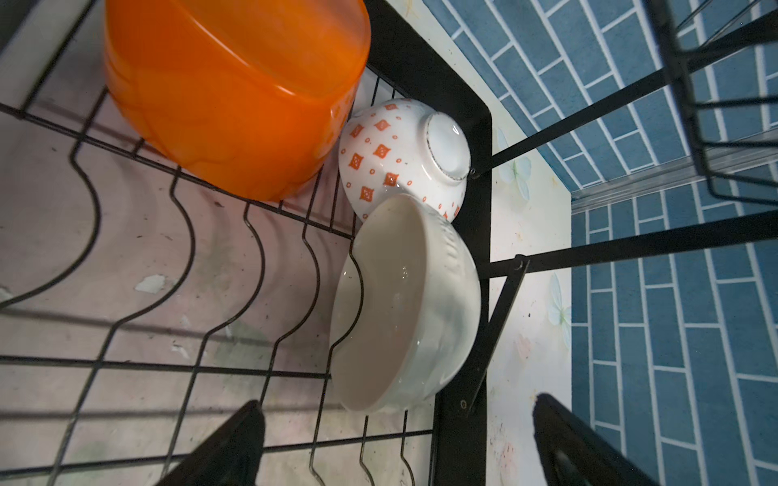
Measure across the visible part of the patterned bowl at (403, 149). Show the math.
Actual span ≈ 9.6 cm
Edge pixels: (338, 159), (470, 160)
Apparent span = √((470 - 338)² + (160 - 159)²) = 132 px
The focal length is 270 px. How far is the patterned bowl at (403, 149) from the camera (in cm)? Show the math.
Depth = focal length × actual span / apparent span = 270 × 9.6 / 132 = 19.6 cm
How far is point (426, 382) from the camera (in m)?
0.116
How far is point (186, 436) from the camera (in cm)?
14.7
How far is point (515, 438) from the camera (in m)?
0.331
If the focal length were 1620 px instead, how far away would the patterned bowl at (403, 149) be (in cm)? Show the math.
Depth = focal length × actual span / apparent span = 1620 × 9.6 / 132 = 117.8 cm
